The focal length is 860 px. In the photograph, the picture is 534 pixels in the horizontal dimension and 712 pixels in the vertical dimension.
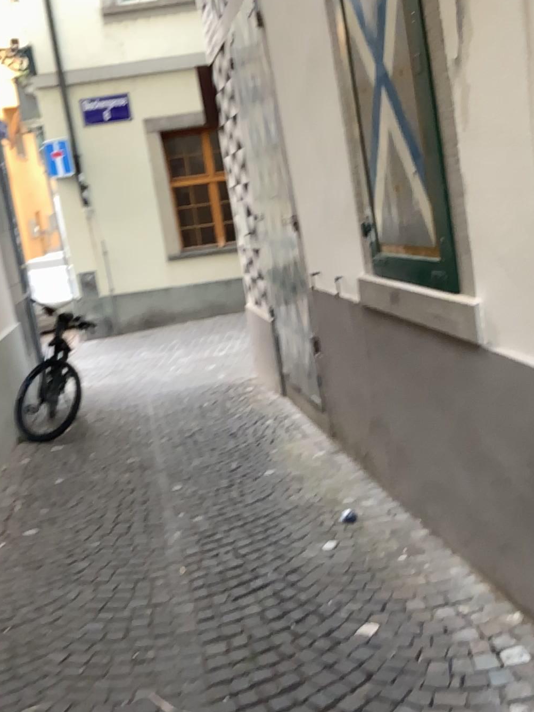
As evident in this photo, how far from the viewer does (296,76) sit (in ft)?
14.3

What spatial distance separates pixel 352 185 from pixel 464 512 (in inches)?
58.9

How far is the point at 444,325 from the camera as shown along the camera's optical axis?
3046 millimetres

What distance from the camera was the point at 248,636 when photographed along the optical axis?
3.03 meters

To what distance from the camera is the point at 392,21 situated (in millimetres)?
2926

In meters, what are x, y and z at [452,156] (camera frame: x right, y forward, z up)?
(0.59, 2.70, 0.63)

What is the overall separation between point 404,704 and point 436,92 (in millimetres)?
1855

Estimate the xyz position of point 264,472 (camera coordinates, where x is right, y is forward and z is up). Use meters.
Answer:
(-0.01, 4.94, -0.67)

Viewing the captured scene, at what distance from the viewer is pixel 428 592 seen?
307cm

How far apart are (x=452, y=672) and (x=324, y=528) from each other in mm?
1405

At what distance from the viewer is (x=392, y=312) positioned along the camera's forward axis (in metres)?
3.53

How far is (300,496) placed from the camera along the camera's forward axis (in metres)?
4.42

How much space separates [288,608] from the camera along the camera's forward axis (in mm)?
3180

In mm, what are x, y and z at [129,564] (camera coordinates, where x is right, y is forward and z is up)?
(-617, 3862, -934)

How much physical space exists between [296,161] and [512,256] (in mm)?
2511

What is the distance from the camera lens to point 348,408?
4.71 meters
